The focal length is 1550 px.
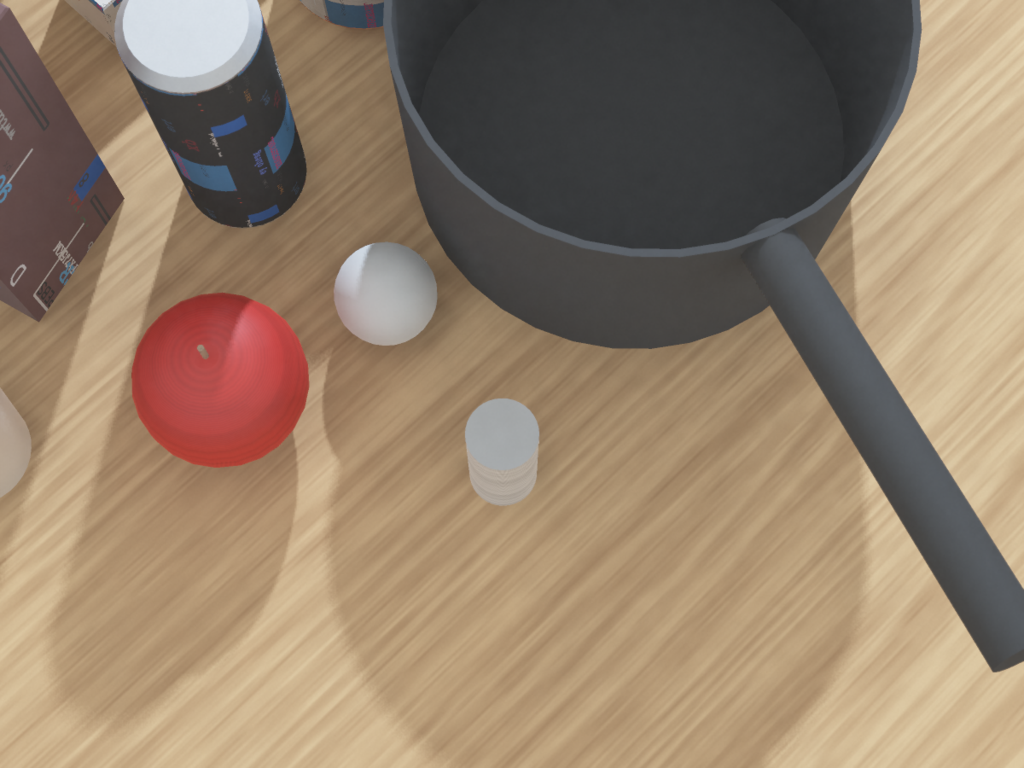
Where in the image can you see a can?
(216,104)

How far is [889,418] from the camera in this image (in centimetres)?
51.5

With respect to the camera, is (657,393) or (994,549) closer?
(994,549)

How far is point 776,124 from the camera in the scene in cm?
68.4

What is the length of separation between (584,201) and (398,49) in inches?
4.64

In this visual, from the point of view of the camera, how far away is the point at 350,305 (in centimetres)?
62.7

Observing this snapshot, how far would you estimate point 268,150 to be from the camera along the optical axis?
2.017ft

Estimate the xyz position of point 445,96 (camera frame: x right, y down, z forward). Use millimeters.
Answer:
(-30, -127, 688)

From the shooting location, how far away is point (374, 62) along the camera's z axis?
2.287 feet

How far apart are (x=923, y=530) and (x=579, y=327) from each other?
0.186 metres

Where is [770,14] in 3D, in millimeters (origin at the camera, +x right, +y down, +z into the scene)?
(116, -167, 699)

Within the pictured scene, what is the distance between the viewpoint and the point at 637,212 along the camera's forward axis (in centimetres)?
67.2

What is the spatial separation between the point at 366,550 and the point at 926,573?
0.749 ft

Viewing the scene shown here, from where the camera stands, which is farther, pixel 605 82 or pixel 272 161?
pixel 605 82

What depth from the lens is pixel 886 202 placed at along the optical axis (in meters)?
0.677

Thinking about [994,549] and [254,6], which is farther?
[254,6]

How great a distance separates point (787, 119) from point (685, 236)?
0.072 m

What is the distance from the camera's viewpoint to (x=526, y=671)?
2.033 feet
